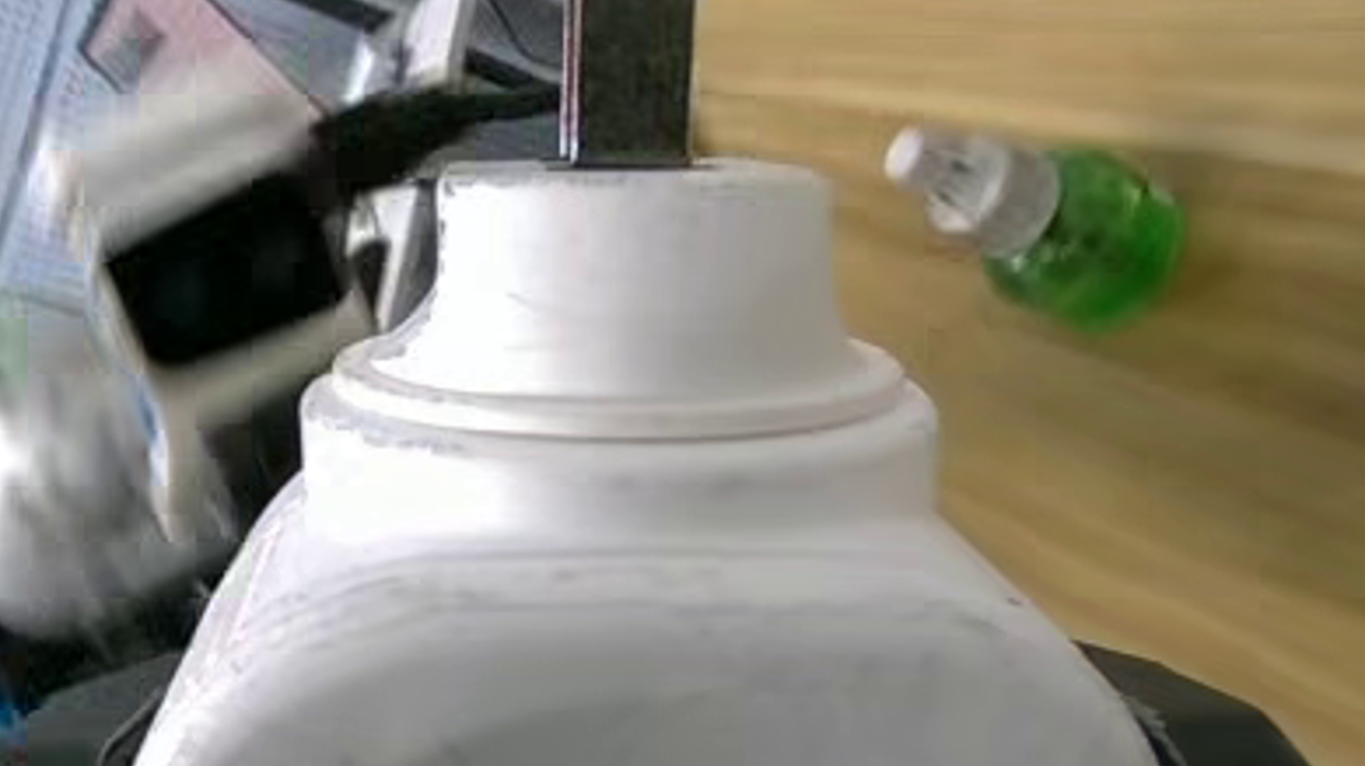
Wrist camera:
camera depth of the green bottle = 349 mm
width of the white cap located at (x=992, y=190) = 25 mm
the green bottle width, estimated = 37 mm
